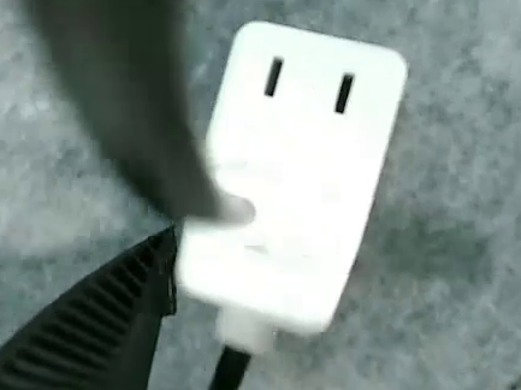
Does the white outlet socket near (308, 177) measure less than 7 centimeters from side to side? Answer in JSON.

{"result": true}

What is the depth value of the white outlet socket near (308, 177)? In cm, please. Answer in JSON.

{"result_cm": 9.7}

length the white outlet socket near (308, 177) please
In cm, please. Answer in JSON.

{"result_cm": 5.3}

